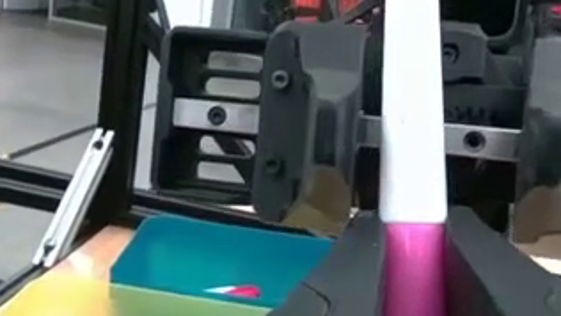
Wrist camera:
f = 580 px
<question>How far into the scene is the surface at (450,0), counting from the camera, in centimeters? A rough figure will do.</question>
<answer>19 cm from the camera.</answer>
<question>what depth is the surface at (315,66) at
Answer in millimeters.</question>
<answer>It's about 155 mm away.</answer>
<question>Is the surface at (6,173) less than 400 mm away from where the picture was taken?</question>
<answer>no</answer>
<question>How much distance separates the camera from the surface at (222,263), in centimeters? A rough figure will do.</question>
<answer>Approximately 53 cm.</answer>
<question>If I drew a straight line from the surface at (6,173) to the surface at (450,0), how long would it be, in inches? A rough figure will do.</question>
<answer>That's roughly 25 in.</answer>
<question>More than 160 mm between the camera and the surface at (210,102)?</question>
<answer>yes</answer>
